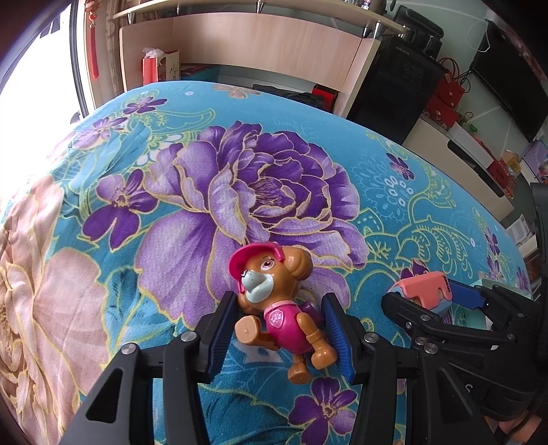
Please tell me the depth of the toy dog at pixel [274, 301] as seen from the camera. 98 millimetres
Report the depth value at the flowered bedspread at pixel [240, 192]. 162 millimetres
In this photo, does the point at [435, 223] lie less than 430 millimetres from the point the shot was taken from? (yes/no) yes
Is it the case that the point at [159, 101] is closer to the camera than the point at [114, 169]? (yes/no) no
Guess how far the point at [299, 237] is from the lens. 154 millimetres
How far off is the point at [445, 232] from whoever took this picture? 199 millimetres
